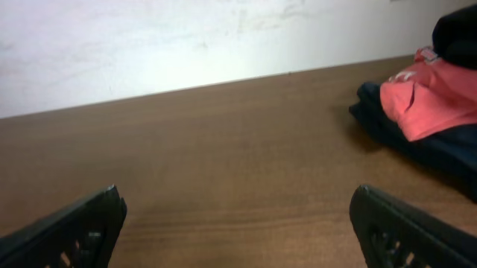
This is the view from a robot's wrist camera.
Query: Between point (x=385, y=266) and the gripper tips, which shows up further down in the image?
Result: Point (x=385, y=266) is further down in the image.
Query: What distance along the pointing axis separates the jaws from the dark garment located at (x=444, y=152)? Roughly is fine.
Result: Roughly 15 cm.
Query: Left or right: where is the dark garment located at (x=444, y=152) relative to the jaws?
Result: Pretty sure it's right.
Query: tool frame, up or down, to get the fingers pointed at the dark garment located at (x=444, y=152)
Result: Go down.
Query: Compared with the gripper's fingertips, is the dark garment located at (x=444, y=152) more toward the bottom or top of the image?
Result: The dark garment located at (x=444, y=152) is nearer the top of the image than the gripper's fingertips.
